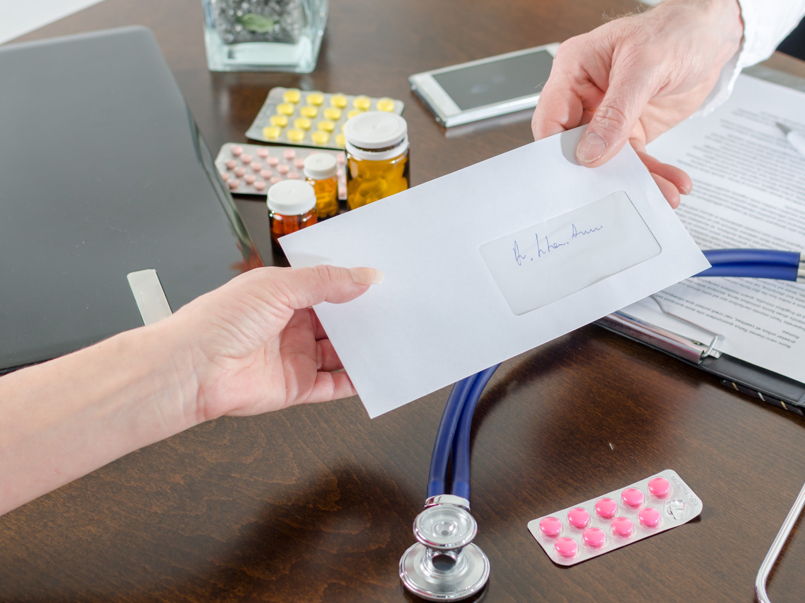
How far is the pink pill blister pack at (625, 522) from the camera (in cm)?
50.2
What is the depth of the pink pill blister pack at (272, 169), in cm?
79.3
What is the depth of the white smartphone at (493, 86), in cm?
91.7
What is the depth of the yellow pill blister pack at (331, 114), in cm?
86.2
